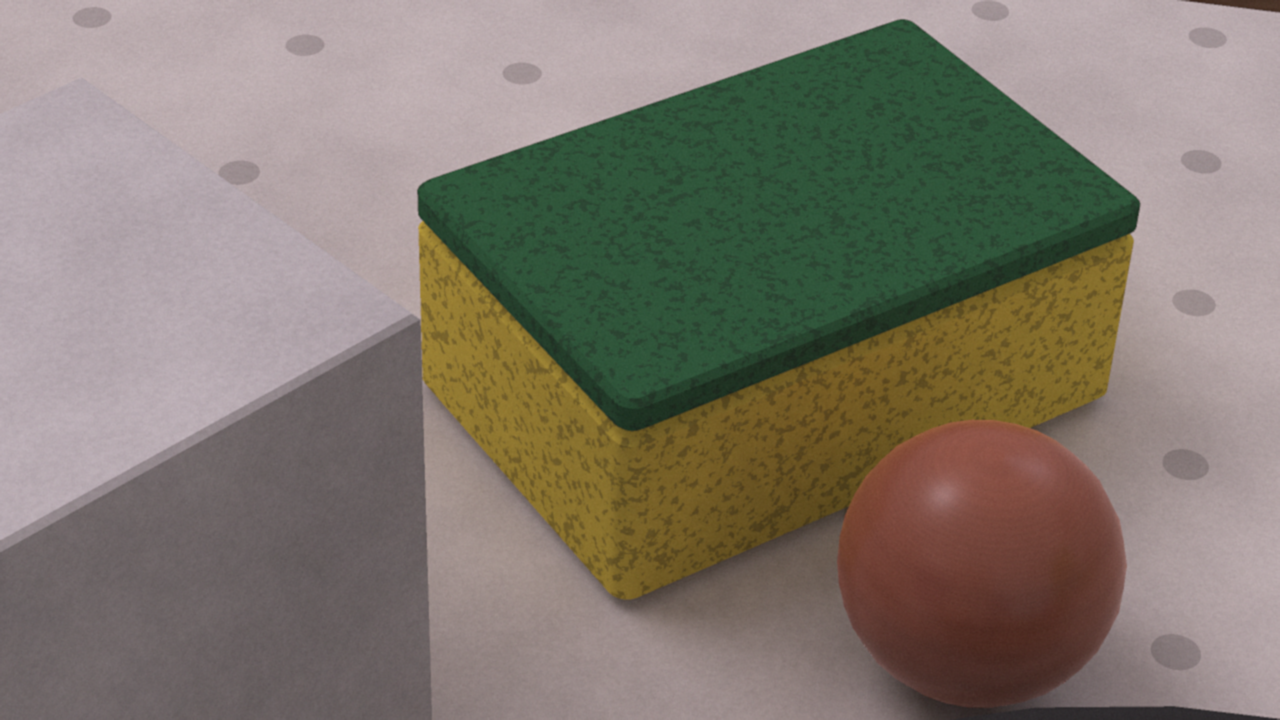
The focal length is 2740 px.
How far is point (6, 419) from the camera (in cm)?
31.0
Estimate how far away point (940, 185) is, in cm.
41.6
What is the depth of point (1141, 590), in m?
0.406
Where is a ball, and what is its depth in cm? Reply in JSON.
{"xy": [981, 563], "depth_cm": 36.1}
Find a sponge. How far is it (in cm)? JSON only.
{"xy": [764, 296], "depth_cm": 39.4}
